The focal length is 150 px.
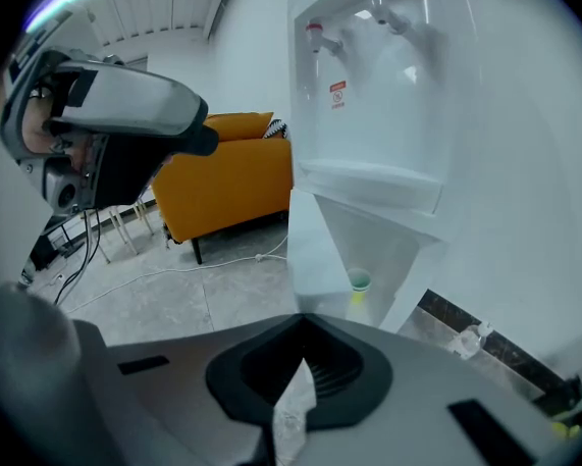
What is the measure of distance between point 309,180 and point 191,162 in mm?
556

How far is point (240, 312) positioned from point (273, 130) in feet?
2.831

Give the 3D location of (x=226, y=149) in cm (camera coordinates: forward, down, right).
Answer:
(60.9, -36.1, -28.1)

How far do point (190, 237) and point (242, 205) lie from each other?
28.9 cm

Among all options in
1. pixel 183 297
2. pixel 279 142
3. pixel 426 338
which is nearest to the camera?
pixel 426 338

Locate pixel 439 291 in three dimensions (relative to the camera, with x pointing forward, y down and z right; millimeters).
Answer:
(335, 177, 457)

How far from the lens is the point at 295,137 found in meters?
0.278

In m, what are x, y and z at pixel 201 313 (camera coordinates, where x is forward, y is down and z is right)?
(0.486, 0.289, -0.333)

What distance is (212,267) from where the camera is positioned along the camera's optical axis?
69.9cm

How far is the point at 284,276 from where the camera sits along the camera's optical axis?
24.54 inches

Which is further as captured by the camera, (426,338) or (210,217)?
(210,217)

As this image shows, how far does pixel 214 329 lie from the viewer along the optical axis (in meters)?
0.433

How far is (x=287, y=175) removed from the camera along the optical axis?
824 millimetres

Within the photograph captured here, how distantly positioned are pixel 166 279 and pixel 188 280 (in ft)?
0.451

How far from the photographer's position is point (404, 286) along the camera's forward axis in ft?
0.686

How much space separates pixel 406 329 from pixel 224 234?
104.3 centimetres

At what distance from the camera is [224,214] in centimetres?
71.8

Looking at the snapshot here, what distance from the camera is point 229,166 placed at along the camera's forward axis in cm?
64.4

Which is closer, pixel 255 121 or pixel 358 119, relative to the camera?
pixel 358 119

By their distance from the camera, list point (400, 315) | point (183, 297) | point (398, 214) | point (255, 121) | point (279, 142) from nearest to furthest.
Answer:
point (398, 214) < point (400, 315) < point (183, 297) < point (255, 121) < point (279, 142)

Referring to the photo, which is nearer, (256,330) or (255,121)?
(256,330)

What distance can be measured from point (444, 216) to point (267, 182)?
75.8 centimetres

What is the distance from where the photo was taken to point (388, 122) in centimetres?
14.9
